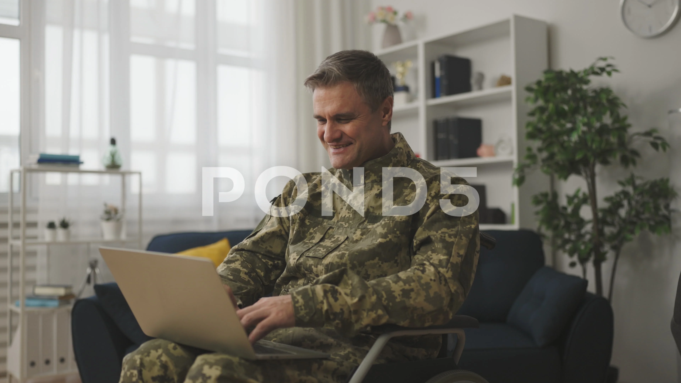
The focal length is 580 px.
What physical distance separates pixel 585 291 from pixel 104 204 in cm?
245

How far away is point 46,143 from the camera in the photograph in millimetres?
3172

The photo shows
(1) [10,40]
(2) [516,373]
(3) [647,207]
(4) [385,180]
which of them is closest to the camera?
(4) [385,180]

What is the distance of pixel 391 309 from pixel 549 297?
1.28 meters

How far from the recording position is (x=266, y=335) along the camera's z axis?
3.89 ft

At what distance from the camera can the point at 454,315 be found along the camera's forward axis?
1.30m

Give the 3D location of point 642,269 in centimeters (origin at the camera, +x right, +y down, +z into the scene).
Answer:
(147, 38, 285)

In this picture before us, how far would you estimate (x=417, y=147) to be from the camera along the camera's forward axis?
13.3 feet

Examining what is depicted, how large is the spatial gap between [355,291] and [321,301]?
72 millimetres

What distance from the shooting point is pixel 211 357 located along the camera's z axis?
1.12 meters

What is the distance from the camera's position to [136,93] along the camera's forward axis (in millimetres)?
3451

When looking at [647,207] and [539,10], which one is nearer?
[647,207]

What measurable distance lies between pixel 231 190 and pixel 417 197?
8.15 ft

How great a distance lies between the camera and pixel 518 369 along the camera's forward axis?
2.14 metres

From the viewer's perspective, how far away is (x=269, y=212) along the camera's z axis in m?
1.66

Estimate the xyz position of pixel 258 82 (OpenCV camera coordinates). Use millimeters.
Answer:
(-546, -729, 3900)

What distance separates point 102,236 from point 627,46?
2957 millimetres

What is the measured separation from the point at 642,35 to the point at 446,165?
1.25 metres

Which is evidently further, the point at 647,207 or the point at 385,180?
the point at 647,207

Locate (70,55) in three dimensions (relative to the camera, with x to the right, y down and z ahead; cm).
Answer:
(-149, -75, 322)

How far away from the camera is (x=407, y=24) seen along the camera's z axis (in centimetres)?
411

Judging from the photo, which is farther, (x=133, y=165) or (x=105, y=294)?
(x=133, y=165)

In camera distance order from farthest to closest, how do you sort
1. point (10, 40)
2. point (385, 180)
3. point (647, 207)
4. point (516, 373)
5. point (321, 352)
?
point (10, 40), point (647, 207), point (516, 373), point (385, 180), point (321, 352)
